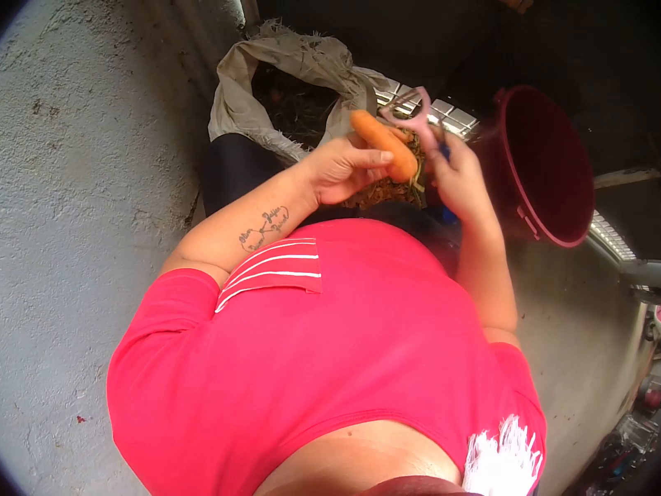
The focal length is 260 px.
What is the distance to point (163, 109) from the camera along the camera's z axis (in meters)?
0.515

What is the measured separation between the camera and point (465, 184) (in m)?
0.265

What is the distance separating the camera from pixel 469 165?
0.264m

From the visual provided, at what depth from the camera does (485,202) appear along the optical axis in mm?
267

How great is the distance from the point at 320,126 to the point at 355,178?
472mm

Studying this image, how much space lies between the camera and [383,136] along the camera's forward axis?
0.866ft

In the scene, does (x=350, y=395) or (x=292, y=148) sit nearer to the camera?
(x=350, y=395)

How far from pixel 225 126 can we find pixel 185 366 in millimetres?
578

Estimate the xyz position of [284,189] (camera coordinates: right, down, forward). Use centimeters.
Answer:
(-5.6, -7.1, 30.1)

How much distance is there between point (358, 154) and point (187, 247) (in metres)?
0.253

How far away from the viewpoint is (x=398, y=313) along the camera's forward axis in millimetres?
219

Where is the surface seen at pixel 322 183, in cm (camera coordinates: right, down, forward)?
(-0.9, -7.7, 29.6)

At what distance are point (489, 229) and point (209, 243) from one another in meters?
0.356

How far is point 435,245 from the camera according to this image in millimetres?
397

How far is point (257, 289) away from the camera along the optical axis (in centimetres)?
21.2

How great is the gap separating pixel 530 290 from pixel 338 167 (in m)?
1.251

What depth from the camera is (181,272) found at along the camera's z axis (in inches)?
10.01

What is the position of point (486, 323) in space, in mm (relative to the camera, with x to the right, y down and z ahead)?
(219, 105, 297)

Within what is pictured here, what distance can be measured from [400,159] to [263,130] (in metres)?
0.402
